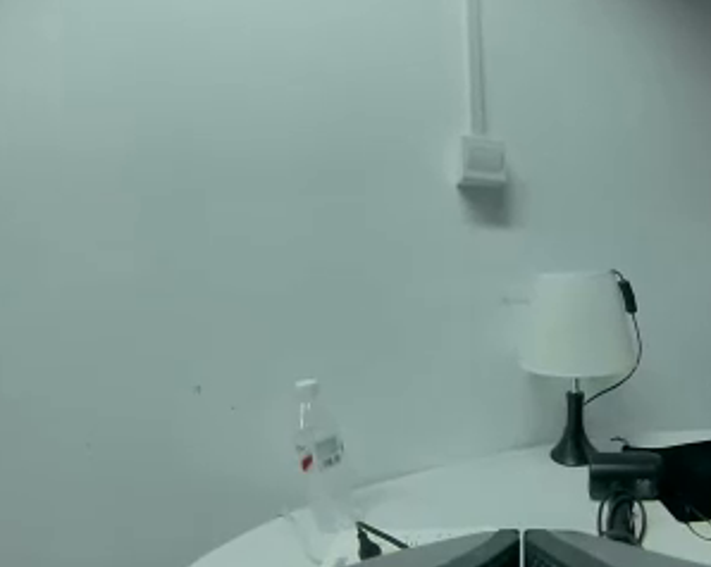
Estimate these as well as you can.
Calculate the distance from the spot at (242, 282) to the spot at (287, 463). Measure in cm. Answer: 31.8 cm
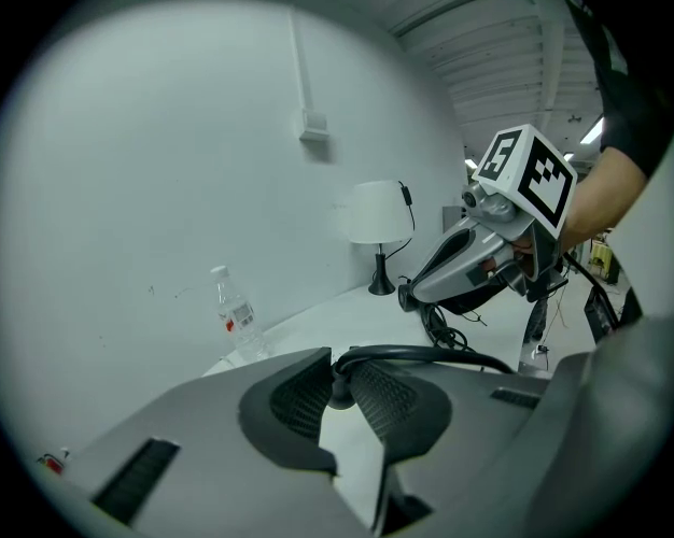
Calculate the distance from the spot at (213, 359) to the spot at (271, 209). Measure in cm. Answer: 47.0 cm
